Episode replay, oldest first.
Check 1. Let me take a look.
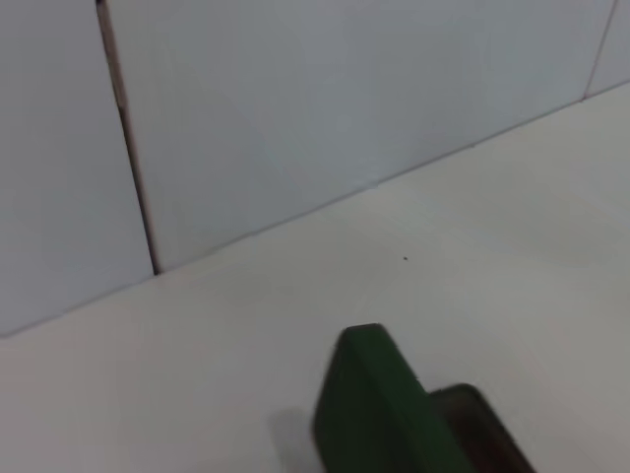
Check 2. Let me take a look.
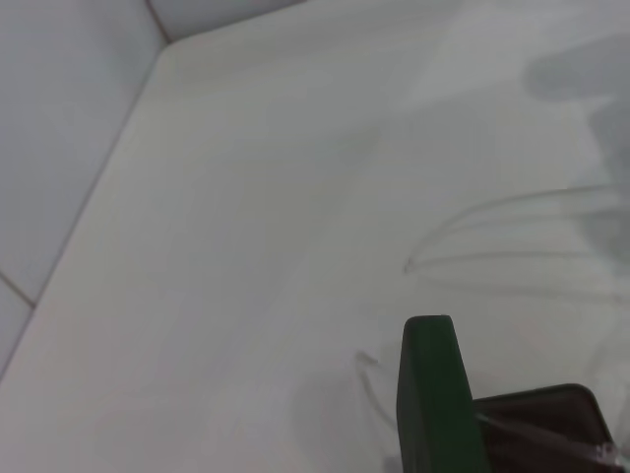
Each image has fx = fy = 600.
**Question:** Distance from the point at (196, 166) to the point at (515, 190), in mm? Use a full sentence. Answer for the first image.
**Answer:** The point at (515, 190) and the point at (196, 166) sit about 253 mm from each other.

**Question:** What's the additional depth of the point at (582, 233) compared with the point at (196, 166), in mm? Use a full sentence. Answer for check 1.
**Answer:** The depth of the point at (582, 233) exceeds that of the point at (196, 166) by 71 mm.

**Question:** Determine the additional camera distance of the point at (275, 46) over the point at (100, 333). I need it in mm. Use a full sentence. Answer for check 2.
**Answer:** Along the optical axis, the point at (275, 46) is offset behind the point at (100, 333) by 209 mm.

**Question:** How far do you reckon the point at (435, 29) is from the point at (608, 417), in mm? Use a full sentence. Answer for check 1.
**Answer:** Measured in 3D, the distance from the point at (435, 29) to the point at (608, 417) is 261 mm.

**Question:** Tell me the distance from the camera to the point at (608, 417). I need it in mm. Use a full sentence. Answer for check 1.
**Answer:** The distance from the camera to the point at (608, 417) is 324 mm.

